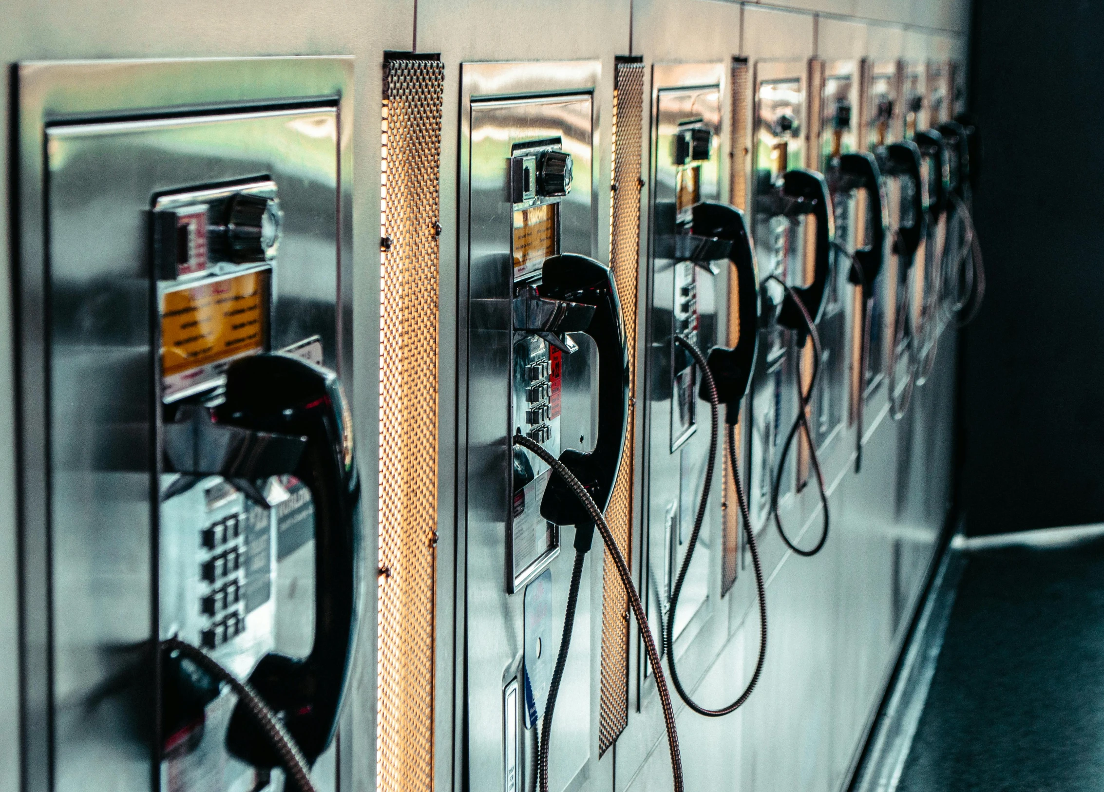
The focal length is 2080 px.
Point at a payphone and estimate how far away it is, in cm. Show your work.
Location: (681, 364)
Edge pixels: (694, 64), (694, 708)
Size in pixels = 708 - 64 = 644 px
True size ≈ 56.8 cm
Depth = focal length · true size / size in pixels = 2080 · 56.8 / 644 = 183.5 cm
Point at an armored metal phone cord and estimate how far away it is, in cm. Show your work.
Location: (694, 544)
Edge pixels: (694, 345), (713, 716)
Size in pixels = √((713 - 694)² + (716 - 345)²) = 371 px
True size ≈ 31.9 cm
Depth = focal length · true size / size in pixels = 2080 · 31.9 / 371 = 178.8 cm
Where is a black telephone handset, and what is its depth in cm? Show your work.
Location: (334, 545)
Edge pixels: (301, 360), (308, 760)
Size in pixels = √((308 - 301)² + (760 - 360)²) = 400 px
True size ≈ 22.1 cm
Depth = focal length · true size / size in pixels = 2080 · 22.1 / 400 = 114.9 cm
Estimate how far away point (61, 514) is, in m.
1.080
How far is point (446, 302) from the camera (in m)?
1.373
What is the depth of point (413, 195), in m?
1.333
